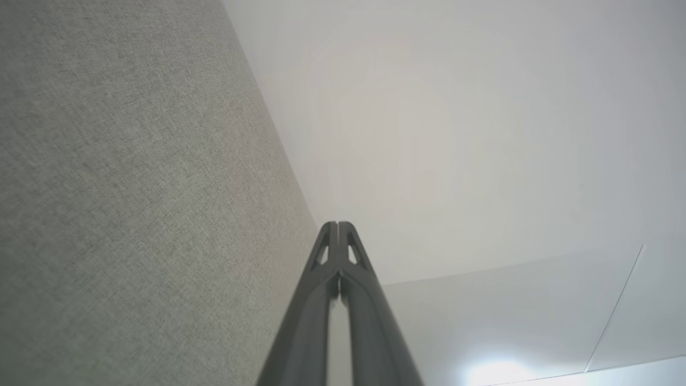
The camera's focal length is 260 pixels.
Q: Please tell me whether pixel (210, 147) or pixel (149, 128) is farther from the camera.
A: pixel (210, 147)
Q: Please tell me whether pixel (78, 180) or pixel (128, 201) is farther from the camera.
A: pixel (128, 201)
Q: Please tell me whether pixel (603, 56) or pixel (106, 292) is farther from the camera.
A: pixel (603, 56)
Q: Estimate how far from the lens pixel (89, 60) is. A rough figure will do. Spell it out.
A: fifteen centimetres
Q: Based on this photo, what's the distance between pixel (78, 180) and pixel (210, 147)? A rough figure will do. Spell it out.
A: eleven centimetres
